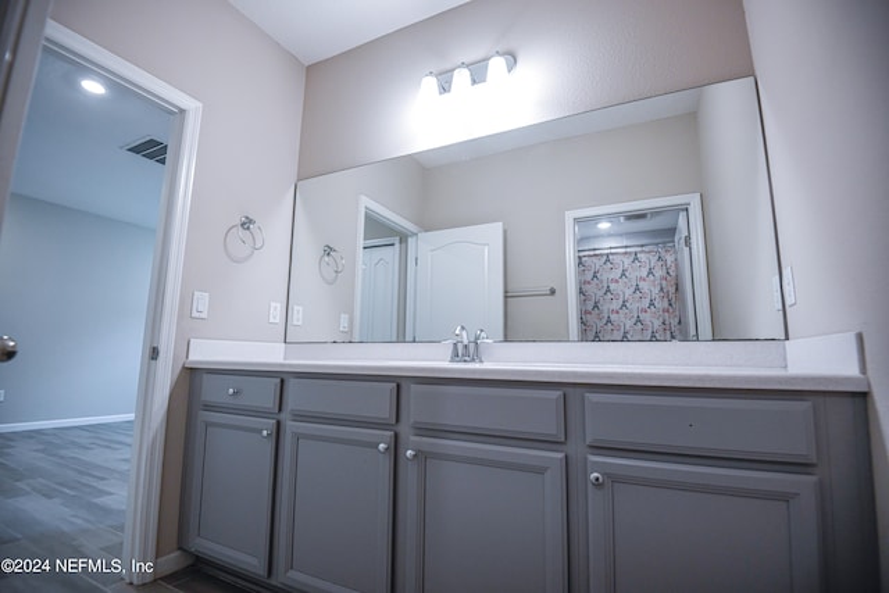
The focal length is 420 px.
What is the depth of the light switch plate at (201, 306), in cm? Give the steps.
Opposite edges: (201, 291), (199, 318)
Actual span ≈ 12.2 cm
Span in pixels = sqrt((201 - 199)^2 + (318 - 291)^2) = 27 px
Depth = focal length * actual span / span in pixels = 420 * 12.2 / 27 = 189.8 cm
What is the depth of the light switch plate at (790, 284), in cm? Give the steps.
Opposite edges: (787, 265), (791, 307)
Actual span ≈ 12.5 cm
Span in pixels = sqrt((791 - 787)^2 + (307 - 265)^2) = 42 px
Depth = focal length * actual span / span in pixels = 420 * 12.5 / 42 = 125.0 cm
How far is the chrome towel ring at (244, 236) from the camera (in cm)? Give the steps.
Opposite edges: (225, 254), (260, 224)
Actual span ≈ 22.6 cm
Span in pixels = sqrt((260 - 225)^2 + (254 - 224)^2) = 46 px
Depth = focal length * actual span / span in pixels = 420 * 22.6 / 46 = 206.3 cm
